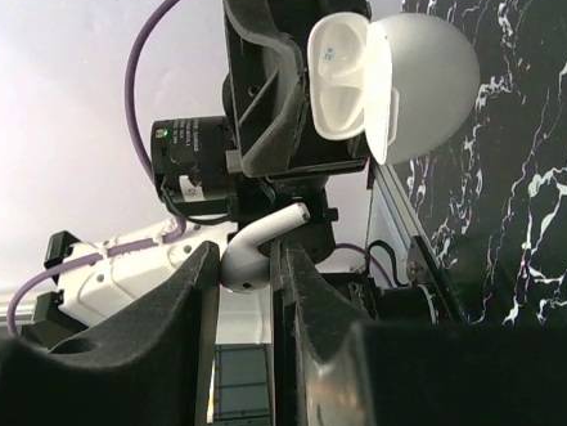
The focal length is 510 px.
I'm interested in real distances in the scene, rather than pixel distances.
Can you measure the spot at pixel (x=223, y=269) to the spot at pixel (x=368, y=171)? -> 715 millimeters
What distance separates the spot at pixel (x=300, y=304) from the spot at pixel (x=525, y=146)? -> 340 millimeters
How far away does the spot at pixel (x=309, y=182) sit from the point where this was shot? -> 324 millimeters
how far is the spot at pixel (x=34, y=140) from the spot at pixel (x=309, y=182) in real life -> 551 millimeters
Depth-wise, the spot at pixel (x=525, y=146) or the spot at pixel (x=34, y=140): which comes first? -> the spot at pixel (x=525, y=146)
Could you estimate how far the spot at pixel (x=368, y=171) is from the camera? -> 835 millimeters
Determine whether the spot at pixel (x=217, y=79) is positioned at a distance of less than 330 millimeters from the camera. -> no
